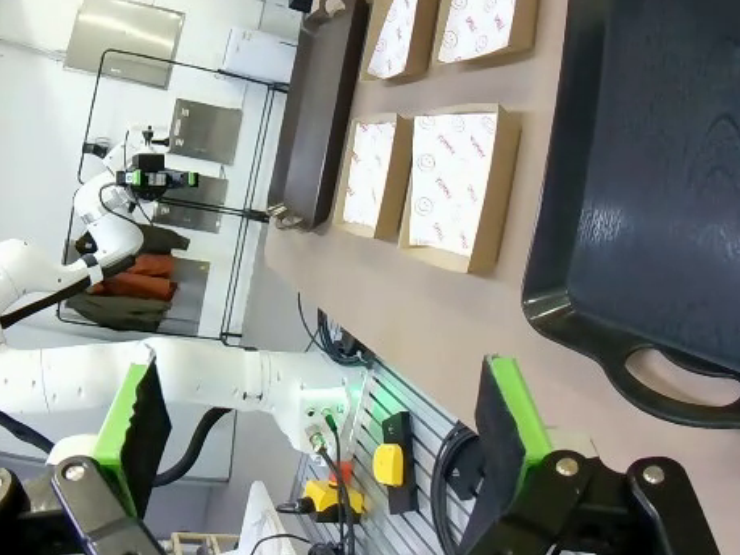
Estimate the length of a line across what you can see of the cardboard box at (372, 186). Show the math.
Physical size ≈ 15.0 cm
Opposite edges: (364, 236), (385, 114)
Apparent size = √((385 − 364)² + (236 − 114)²) = 124 px
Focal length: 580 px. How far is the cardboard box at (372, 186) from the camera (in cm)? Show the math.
Distance from the camera = focal length × physical size / apparent size = 580 × 15.0 / 124 = 70.2 cm
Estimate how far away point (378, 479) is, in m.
0.80
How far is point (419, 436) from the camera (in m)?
0.79
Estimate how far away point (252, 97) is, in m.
4.37
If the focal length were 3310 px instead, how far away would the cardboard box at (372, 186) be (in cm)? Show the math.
Distance from the camera = focal length × physical size / apparent size = 3310 × 15.0 / 124 = 400.4 cm
